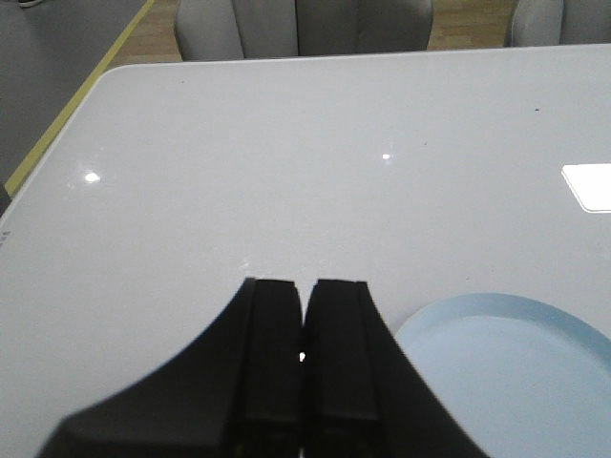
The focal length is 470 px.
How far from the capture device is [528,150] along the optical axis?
54.1 centimetres

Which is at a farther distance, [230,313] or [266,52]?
[266,52]

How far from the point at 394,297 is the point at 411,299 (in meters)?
0.014

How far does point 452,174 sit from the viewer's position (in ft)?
1.702

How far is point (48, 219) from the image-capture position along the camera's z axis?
506 mm

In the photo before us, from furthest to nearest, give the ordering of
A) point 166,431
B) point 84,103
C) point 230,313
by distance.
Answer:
1. point 84,103
2. point 230,313
3. point 166,431

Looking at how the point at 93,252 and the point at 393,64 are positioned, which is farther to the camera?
the point at 393,64

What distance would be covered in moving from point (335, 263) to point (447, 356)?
4.97 inches

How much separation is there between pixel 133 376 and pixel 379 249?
0.238 meters

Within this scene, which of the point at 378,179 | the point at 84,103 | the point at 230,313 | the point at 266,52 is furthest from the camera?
the point at 266,52

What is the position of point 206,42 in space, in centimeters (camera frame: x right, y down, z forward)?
(-18.7, -31.0, 88.4)

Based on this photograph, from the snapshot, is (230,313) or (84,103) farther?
(84,103)

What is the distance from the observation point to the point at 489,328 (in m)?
0.377

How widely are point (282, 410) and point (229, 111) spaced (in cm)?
60.9

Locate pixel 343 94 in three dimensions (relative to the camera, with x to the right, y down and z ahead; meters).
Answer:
(0.052, -0.159, 0.660)

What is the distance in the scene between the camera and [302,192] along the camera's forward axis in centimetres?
51.4

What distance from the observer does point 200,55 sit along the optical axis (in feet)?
2.899

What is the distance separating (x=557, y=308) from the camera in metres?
0.367

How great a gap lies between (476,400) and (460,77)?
47.5 cm

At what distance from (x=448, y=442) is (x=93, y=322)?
402mm

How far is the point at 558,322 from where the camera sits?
0.369 m

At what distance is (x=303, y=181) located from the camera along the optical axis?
20.71 inches

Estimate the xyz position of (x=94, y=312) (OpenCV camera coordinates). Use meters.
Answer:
(-0.185, 0.092, 0.414)
